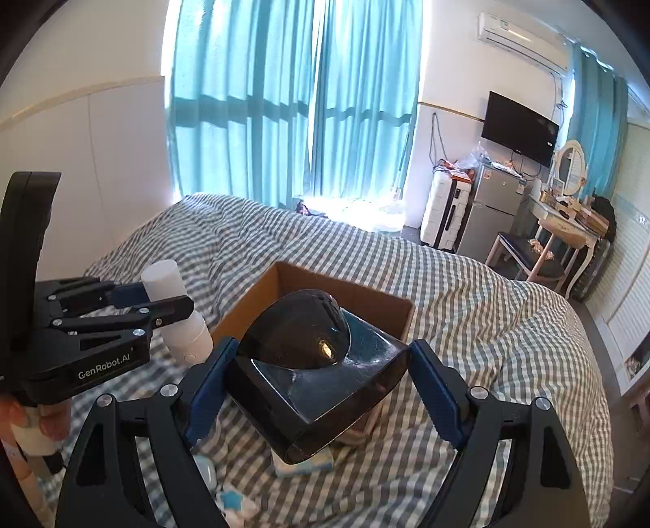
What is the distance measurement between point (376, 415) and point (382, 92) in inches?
91.74

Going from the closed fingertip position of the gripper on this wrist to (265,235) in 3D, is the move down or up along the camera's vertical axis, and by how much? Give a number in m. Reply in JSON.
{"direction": "up", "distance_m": 0.133}

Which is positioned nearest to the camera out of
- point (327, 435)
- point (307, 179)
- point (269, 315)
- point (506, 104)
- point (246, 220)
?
point (327, 435)

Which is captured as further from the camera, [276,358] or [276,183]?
[276,183]

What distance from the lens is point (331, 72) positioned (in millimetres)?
1721

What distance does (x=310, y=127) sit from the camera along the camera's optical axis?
201.8 cm

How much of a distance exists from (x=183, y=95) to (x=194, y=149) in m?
0.289

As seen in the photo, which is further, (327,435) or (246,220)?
(246,220)

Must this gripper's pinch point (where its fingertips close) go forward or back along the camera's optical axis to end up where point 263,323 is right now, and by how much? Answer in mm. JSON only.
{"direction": "back", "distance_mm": 35}

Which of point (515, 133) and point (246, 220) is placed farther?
point (515, 133)

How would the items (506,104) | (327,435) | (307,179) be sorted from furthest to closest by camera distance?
(307,179), (506,104), (327,435)

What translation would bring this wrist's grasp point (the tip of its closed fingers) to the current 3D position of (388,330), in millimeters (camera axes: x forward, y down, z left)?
(233, 50, -95)

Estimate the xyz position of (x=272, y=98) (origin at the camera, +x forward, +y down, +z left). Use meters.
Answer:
(1.331, -1.138, 0.342)

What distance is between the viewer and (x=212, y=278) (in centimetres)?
48.6

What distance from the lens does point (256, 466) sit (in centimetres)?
24.0

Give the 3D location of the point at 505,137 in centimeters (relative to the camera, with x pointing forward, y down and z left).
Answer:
(142.2, -110.7, -147.2)

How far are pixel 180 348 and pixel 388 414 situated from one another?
0.272 meters

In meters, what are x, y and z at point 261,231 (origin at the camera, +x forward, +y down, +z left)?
(0.655, -0.110, 0.172)

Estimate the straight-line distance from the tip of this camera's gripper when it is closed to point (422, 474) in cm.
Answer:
22.2

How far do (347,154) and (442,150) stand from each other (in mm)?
877

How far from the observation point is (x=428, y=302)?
443 mm

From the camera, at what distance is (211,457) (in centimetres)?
22.5

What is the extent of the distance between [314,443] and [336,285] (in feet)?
0.942

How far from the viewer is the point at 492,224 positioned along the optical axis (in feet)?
5.230

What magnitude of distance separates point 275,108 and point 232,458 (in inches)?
70.38

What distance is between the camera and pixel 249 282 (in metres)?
0.492

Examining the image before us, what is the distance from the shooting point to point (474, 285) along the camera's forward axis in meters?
0.496
